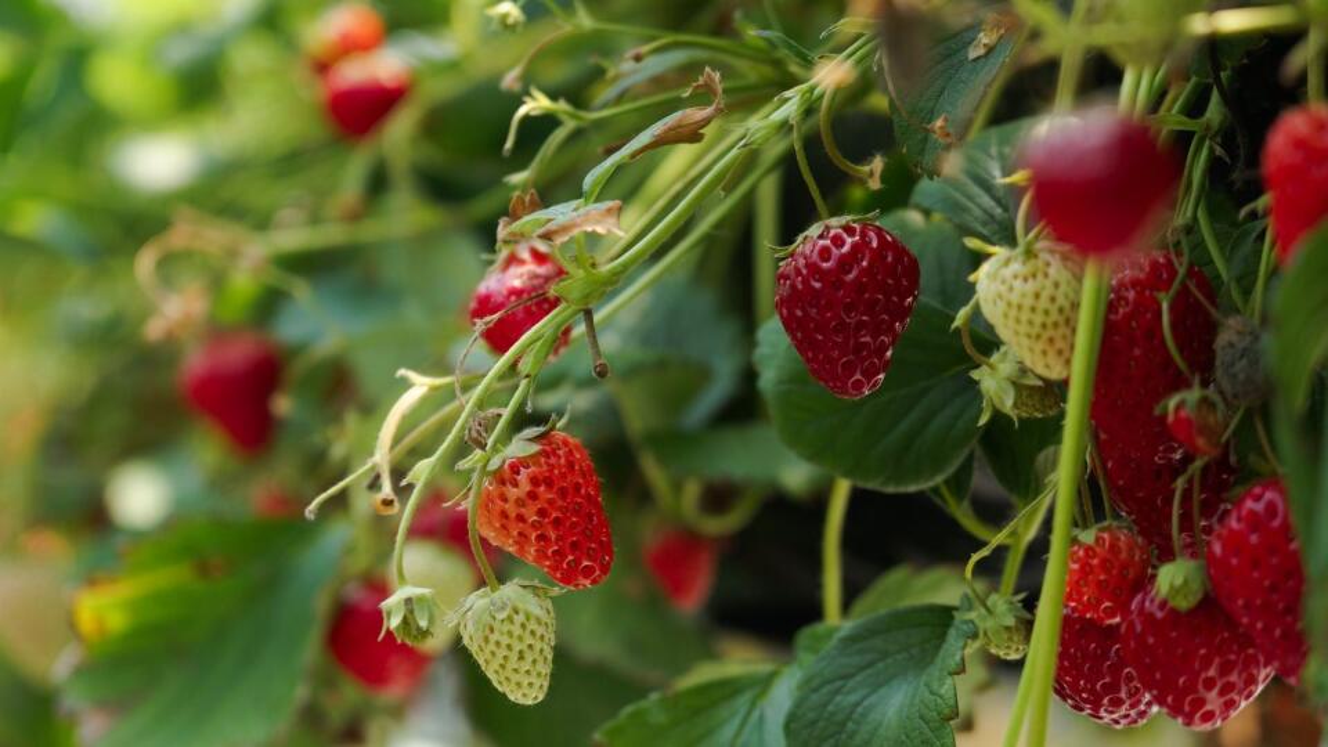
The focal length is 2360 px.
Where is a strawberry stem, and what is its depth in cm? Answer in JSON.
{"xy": [833, 552], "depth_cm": 58.6}
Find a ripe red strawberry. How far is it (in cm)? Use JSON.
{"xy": [1144, 389], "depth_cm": 43.0}
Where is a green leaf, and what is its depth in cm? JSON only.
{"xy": [886, 417], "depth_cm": 49.8}
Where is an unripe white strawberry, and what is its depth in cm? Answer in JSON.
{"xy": [1034, 305], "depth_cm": 42.8}
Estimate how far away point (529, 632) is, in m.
0.447
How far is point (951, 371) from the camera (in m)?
0.489
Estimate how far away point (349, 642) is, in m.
0.732
